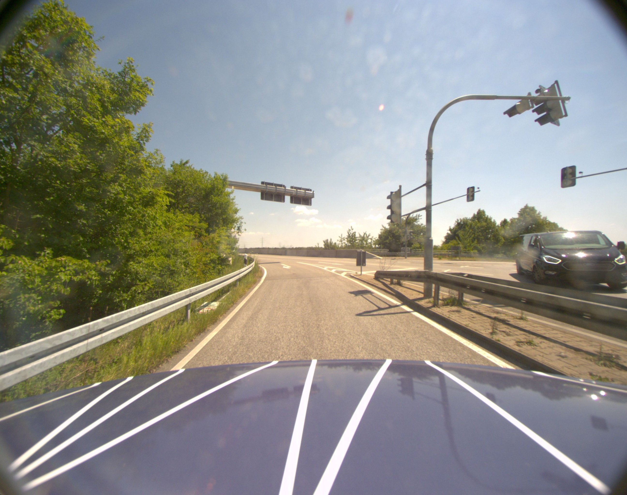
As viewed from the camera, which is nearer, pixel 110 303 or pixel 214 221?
pixel 110 303

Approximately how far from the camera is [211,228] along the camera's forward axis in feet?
43.1

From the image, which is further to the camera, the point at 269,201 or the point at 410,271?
the point at 269,201

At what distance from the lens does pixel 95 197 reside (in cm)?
396

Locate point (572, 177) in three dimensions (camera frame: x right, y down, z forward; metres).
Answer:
(16.91, -4.76, 14.41)

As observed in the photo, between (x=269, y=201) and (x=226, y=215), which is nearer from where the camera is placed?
(x=226, y=215)

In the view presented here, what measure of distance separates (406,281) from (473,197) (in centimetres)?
1900

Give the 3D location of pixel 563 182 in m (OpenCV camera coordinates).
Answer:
(16.44, -4.44, 14.54)

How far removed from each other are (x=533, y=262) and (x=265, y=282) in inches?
432

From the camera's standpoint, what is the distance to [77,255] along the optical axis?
350cm

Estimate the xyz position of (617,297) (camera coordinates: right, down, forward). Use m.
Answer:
(8.91, 1.39, 6.47)

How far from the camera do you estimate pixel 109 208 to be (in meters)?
3.89

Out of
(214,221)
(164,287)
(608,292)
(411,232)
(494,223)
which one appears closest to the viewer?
(164,287)

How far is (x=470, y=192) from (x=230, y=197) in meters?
20.8

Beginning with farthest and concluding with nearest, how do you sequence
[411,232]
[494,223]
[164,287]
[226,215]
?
[494,223] → [411,232] → [226,215] → [164,287]

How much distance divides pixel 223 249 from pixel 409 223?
100 ft

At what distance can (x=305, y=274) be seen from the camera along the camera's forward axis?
13.7m

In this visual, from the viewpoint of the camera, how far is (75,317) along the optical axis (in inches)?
152

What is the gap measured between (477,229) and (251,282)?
3835 cm

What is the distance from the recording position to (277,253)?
4641 cm

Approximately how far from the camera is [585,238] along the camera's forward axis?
8217mm

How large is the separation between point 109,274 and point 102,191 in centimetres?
143

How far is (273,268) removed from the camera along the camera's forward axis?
17866 millimetres
